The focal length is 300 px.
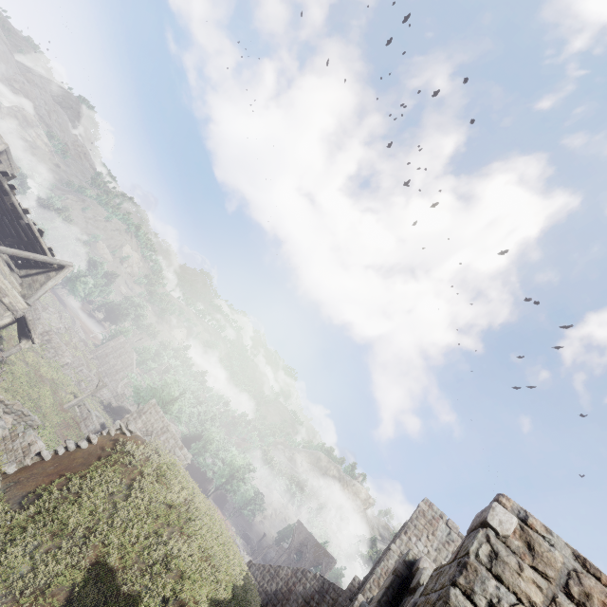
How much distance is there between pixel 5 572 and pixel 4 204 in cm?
2375

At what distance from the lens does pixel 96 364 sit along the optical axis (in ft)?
170

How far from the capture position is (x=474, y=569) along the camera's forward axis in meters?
2.93

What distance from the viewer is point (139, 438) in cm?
996

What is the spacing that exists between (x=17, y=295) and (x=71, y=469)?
15030 mm

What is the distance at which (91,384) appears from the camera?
4306 cm

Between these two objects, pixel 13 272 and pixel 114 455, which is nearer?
pixel 114 455

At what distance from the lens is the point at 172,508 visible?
8.22 meters

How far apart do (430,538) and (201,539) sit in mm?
13056

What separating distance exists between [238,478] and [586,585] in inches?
2222

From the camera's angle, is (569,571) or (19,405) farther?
(19,405)

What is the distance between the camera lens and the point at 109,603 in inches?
234

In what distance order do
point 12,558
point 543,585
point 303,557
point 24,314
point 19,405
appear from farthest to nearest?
point 303,557, point 24,314, point 19,405, point 12,558, point 543,585

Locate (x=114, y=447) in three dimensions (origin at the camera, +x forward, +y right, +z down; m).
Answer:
(9.09, -5.67, 4.31)

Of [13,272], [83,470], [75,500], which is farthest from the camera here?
[13,272]

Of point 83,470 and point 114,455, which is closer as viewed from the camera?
point 83,470

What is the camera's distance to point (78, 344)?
4891 centimetres

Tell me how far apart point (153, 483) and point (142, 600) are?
8.56ft

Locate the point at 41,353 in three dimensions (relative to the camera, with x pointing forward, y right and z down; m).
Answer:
(28.52, -24.64, 4.68)

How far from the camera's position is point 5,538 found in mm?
6234

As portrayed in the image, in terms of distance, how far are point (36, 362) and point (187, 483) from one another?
25.4 meters

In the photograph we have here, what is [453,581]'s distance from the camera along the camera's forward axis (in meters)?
2.89

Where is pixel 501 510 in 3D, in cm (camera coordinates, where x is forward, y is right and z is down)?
(328, 214, 224)
